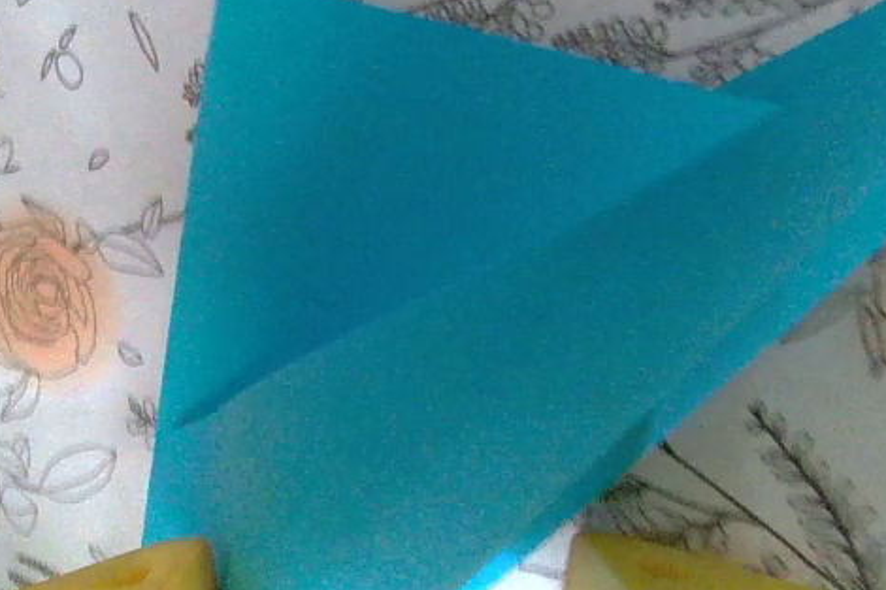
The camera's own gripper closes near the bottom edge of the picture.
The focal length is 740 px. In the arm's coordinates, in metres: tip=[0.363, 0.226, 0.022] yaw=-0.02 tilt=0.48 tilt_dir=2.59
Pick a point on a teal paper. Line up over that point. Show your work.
Teal paper: pixel (479, 259)
Going straight down, the gripper lands at: (396, 571)
Gap right in the picture ≈ 0.010 m
Gap up in the picture ≈ 0.040 m
Picture right, in the arm's axes = (cos(yaw), sin(yaw)) = (cos(-0.02), sin(-0.02)) = (1.000, -0.020)
Picture up, in the arm's axes = (-sin(yaw), cos(yaw)) = (0.020, 1.000)
Move = gap right * picture right + gap up * picture up = 0.010 * (1.000, -0.020) + 0.040 * (0.020, 1.000) = (0.011, 0.040) m
Target = tip + move = (0.363, 0.226) + (0.011, 0.040) = (0.374, 0.266) m
Distance to move = sqrt(0.011^2 + 0.040^2) = 0.041 m
Already lined up (within 0.02 m)? 0.041 >= 0.02, so no
